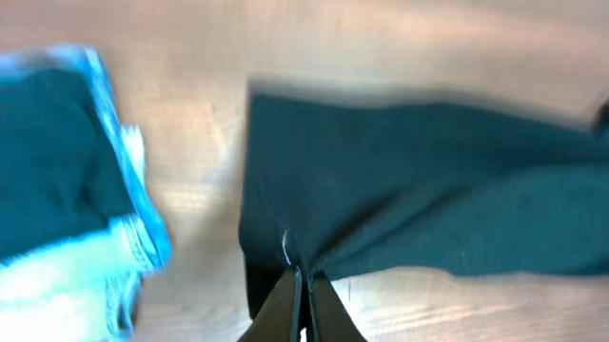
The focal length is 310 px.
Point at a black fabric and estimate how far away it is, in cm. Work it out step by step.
Pixel: (62, 184)
Endpoints: (19, 80), (67, 236)
Span in pixels = sqrt((67 - 19)^2 + (236 - 80)^2) = 163 px
Real span ≈ 17.5 cm
Distance = focal length * real span / span in pixels = 310 * 17.5 / 163 = 33.3 cm
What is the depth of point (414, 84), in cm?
53.2
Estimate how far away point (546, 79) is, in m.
0.584
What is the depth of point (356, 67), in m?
0.519
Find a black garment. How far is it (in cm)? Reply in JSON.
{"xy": [460, 189], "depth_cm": 48.1}
